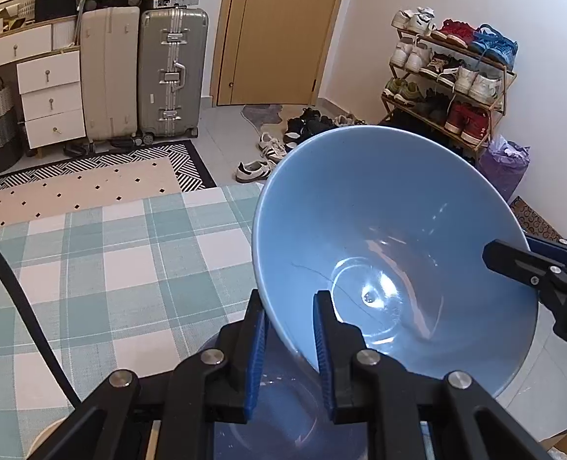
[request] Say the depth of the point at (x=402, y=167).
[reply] 18.3 cm.
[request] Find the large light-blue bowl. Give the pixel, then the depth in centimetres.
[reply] (x=392, y=247), 19.8 cm
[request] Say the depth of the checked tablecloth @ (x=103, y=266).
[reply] 40.4 cm.
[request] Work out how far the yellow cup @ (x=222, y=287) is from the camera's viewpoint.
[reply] Not found.
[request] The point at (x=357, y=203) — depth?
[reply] 18.7 cm.
